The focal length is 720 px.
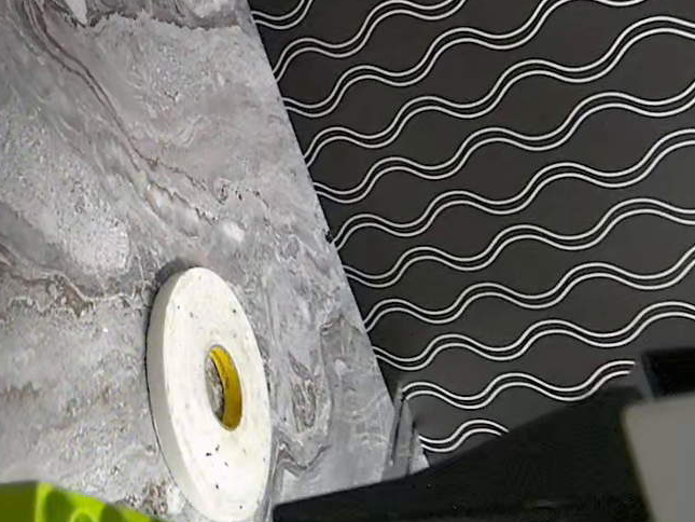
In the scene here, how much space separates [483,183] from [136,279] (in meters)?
0.420

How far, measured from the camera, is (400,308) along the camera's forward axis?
2.499 feet

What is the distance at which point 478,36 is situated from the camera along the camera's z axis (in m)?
0.665

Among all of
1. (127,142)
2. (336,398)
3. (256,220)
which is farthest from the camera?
(336,398)

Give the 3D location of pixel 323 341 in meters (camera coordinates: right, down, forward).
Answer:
(-0.023, 0.058, 0.601)

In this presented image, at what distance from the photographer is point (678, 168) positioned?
67.7cm

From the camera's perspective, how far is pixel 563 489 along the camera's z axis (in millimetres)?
169

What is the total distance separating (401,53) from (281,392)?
321 mm

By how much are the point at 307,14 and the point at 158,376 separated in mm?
435

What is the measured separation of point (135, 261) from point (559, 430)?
228 millimetres

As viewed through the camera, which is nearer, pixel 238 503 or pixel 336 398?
pixel 238 503

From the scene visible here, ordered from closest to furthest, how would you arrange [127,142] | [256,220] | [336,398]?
1. [127,142]
2. [256,220]
3. [336,398]

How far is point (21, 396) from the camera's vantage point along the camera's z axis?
9.75 inches

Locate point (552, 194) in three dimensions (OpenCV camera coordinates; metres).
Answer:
(0.153, -0.054, 0.700)

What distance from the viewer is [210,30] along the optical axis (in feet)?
1.730

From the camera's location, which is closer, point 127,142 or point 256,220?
point 127,142

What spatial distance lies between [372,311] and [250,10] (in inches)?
11.73

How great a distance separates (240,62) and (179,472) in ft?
1.104

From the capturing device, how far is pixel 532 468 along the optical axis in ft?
0.563

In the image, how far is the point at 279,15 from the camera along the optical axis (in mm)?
684

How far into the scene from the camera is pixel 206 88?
0.490 m

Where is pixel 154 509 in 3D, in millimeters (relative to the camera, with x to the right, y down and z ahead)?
(-84, 104, 320)
